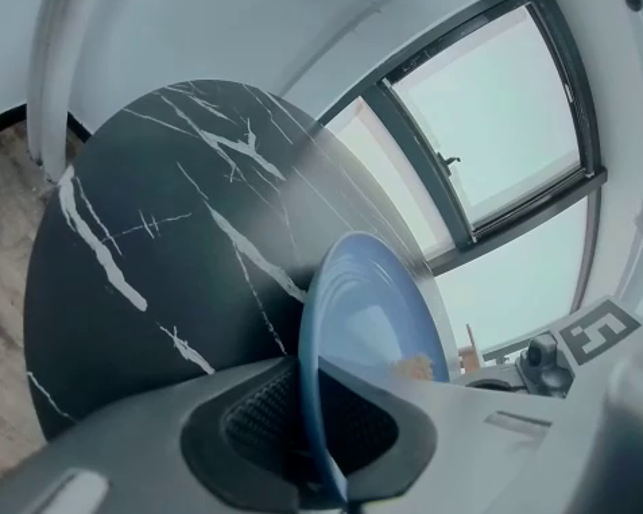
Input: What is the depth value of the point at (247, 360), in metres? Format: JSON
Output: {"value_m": 0.089}
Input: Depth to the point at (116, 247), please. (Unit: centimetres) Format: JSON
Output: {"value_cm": 6.3}
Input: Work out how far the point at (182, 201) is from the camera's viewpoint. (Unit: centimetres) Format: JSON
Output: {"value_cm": 9.9}
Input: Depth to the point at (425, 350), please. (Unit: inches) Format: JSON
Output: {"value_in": 8.8}
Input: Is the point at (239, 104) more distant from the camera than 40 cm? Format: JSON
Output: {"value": false}
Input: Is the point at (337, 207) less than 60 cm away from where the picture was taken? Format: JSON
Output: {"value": true}
